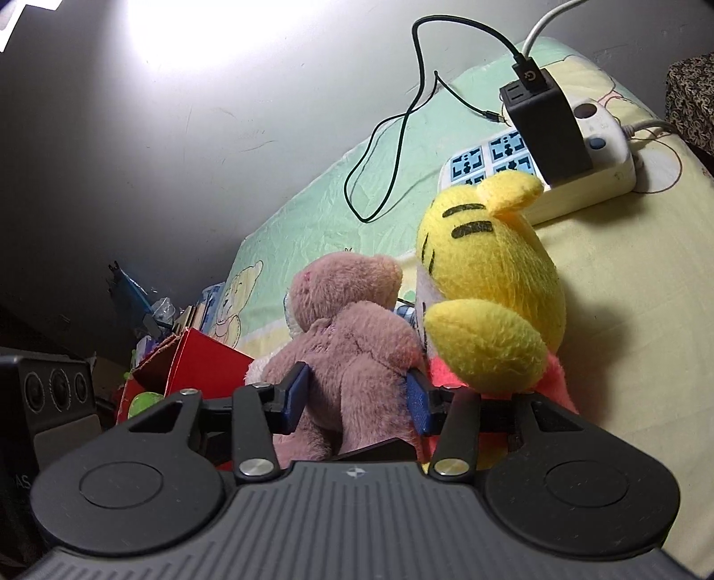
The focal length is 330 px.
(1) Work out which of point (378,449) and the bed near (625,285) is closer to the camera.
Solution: point (378,449)
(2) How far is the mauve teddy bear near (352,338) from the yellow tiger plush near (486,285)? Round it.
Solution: about 6 cm
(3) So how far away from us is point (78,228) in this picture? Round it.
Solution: about 76 cm
